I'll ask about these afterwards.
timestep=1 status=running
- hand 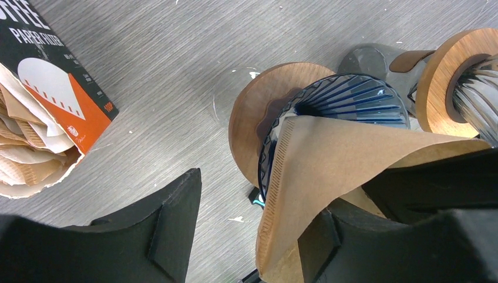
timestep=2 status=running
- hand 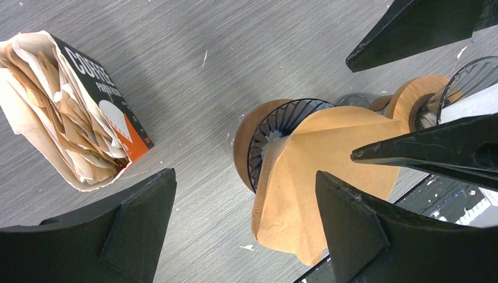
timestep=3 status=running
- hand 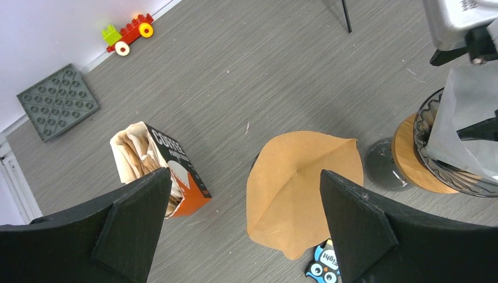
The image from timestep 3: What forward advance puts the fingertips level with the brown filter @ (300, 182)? 64 mm.
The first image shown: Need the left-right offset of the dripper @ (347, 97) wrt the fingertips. Right: 55 mm.
